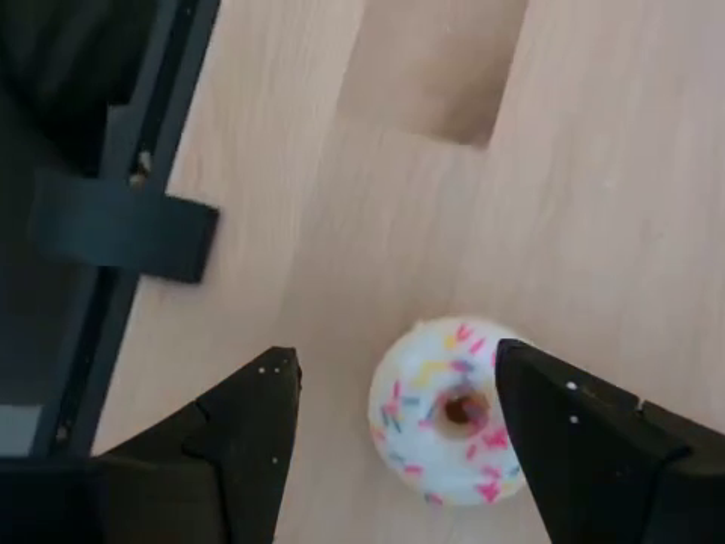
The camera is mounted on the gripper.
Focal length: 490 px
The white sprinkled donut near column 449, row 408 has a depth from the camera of thirteen centimetres.
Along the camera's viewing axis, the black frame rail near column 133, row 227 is fourteen centimetres out.
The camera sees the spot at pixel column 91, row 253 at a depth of fourteen centimetres.
